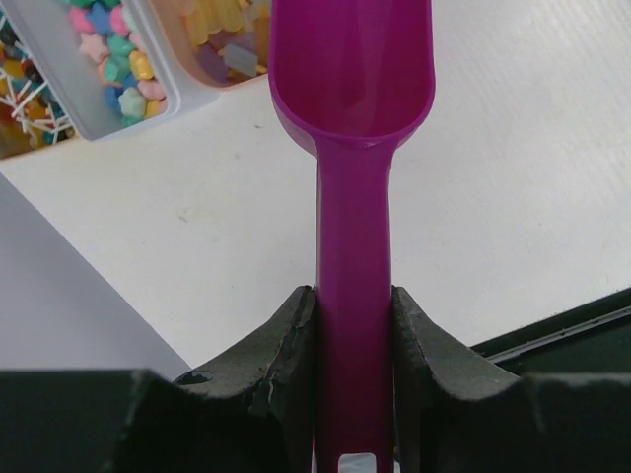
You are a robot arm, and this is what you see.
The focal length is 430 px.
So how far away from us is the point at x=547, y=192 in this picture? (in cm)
Looks like 30.2 centimeters.

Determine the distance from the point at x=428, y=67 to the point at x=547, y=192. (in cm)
I'd say 20.6 centimeters.

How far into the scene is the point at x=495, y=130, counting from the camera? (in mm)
297 millimeters or so.

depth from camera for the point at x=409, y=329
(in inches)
Its depth is about 3.8 inches.

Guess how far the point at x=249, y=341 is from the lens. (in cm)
Close to 9.5 centimeters.

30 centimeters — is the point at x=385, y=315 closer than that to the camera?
Yep.

